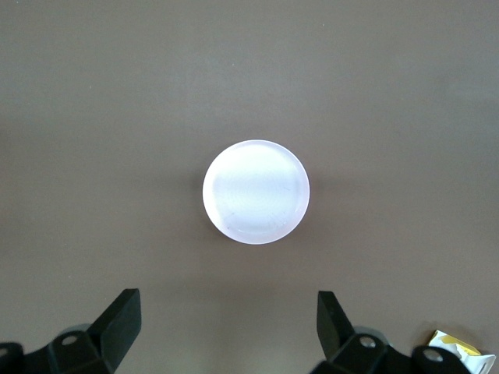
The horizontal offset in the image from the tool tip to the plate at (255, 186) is 2.1 centimeters right.
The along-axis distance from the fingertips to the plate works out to 37.8 centimeters.
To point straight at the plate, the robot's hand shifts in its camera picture up.
